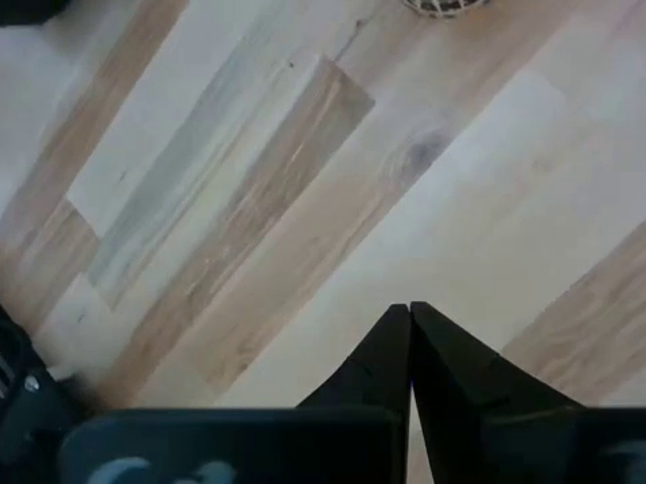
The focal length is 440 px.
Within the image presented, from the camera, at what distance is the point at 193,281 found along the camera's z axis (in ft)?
0.908

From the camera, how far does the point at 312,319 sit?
0.804ft

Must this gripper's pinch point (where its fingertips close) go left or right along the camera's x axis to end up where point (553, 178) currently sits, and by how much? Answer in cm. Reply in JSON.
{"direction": "right", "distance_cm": 8.6}

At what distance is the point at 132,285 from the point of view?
297 mm

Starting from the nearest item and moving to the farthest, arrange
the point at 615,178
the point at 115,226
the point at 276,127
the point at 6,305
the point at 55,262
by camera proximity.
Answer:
the point at 615,178 < the point at 276,127 < the point at 115,226 < the point at 55,262 < the point at 6,305

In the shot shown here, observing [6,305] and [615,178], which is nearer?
[615,178]

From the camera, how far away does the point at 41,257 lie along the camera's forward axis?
330 mm

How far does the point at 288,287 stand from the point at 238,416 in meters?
0.215

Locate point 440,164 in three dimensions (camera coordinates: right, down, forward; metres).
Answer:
(0.059, -0.039, 0.213)

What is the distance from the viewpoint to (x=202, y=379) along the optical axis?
0.278m

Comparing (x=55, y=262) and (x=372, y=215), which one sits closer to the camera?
(x=372, y=215)

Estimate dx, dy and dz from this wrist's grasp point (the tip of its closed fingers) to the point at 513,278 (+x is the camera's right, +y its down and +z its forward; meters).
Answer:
(0.070, -0.002, 0.093)

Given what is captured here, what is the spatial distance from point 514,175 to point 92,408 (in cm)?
31.4

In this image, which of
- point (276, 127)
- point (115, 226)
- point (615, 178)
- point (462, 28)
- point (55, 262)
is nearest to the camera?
point (615, 178)

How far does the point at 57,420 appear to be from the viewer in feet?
0.982

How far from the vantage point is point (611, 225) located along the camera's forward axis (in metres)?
0.183

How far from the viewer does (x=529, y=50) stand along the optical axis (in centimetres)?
19.4

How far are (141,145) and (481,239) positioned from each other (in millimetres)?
216

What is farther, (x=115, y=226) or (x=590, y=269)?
(x=115, y=226)

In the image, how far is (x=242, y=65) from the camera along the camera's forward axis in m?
0.256

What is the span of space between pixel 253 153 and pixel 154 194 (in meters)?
0.076

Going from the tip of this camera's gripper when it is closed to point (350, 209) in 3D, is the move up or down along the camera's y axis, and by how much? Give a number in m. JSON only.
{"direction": "up", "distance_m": 0.038}

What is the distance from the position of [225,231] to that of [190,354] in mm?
81

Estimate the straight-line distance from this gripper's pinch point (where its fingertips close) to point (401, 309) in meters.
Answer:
0.010

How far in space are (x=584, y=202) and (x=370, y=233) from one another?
0.339 feet

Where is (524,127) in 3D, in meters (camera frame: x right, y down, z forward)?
(0.094, -0.054, 0.196)

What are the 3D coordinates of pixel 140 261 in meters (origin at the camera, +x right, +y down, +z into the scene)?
(-0.117, 0.013, 0.293)
